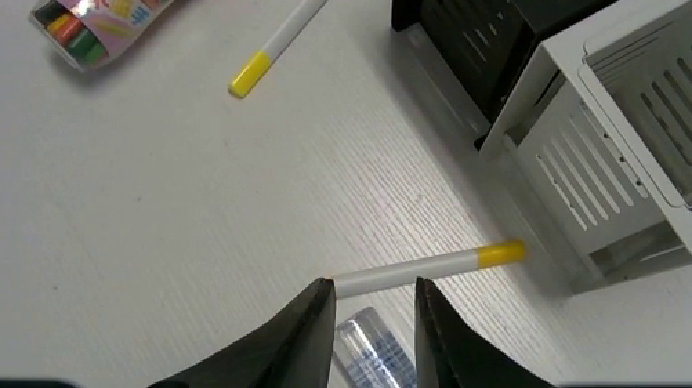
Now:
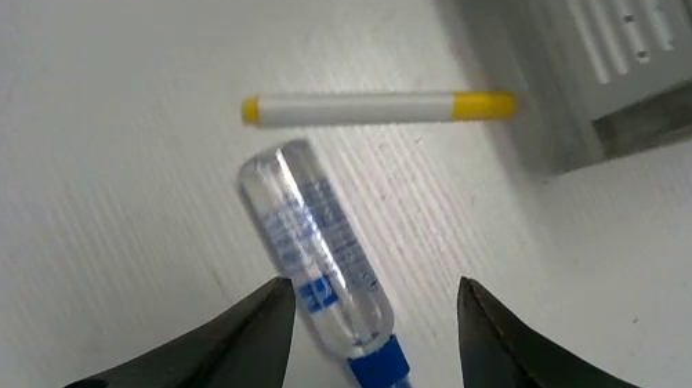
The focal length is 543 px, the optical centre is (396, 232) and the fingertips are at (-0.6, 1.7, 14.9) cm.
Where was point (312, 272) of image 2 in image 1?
out of view
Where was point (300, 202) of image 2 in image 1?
[374, 354]
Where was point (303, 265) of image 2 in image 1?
out of view
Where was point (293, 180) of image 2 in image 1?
[366, 339]
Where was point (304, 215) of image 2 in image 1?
[378, 364]
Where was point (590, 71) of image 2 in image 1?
[575, 221]
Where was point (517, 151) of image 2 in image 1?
[534, 283]
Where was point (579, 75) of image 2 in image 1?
[568, 224]
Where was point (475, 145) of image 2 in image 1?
[501, 284]
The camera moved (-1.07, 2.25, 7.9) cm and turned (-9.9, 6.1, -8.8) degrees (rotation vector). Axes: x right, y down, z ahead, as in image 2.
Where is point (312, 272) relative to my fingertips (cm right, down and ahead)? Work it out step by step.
Match in image 1: out of view, so can't triangulate
Depth by eye ≈ 22.9 cm
Right of the camera = (x - centre x) * depth / focal length = (312 - 396) * 22.9 / 543 = -3.5 cm
Down from the camera = (y - centre y) * depth / focal length = (272 - 232) * 22.9 / 543 = 1.7 cm
From the fingertips = (right, down, depth) - fingertips = (-3.5, 1.7, 22.9) - (-0.6, 1.7, 14.9) = (-2.9, 0.0, 8.0) cm
Between the fingers? no
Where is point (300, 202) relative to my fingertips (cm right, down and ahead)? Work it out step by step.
Match in image 1: (374, 354)
Lens distortion: small
Without the rotation = (374, 354) rotated by (9.9, -6.1, 8.8) degrees = (306, 250)
Shift in y = 250 - 202 = 48 px
Pixels from centre = 250 - 232 = 18 px
Depth = (focal length * move down - pixels from centre * move ahead) / shift = (543 * 2.25 - 18 * 7.9) / 48 = (1221.75 - 142.2) / 48 = 1079.55 / 48 = 22.5 cm
Right of the camera = (x - centre x) * depth / focal length = (300 - 396) * 22.5 / 543 = -4.0 cm
Down from the camera = (y - centre y) * depth / focal length = (202 - 232) * 22.5 / 543 = -1.2 cm
From the fingertips = (right, down, depth) - fingertips = (-4.0, -1.2, 22.5) - (-0.6, 1.7, 14.9) = (-3.4, -2.9, 7.6) cm
Between the fingers? no
